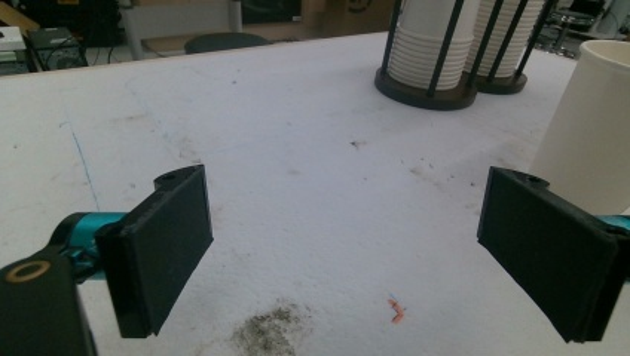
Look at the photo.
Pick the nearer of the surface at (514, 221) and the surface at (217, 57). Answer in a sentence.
Of the surface at (514, 221) and the surface at (217, 57), the one in front from the camera's view is the surface at (514, 221).
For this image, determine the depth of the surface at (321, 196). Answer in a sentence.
The estimated depth of the surface at (321, 196) from the camera is 19.7 centimeters.
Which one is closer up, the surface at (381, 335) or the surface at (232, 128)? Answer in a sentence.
In this photo, of the surface at (381, 335) and the surface at (232, 128), the one closer to the camera is the surface at (381, 335).
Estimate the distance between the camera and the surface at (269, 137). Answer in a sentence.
The distance between the camera and the surface at (269, 137) comes out to 24.9 centimeters.
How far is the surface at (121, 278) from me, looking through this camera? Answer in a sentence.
Looking through the camera, the surface at (121, 278) is about 6.3 centimeters away.
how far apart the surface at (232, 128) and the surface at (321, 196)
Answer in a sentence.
A string stretched from the surface at (232, 128) to the surface at (321, 196) would measure 10.4 centimeters.
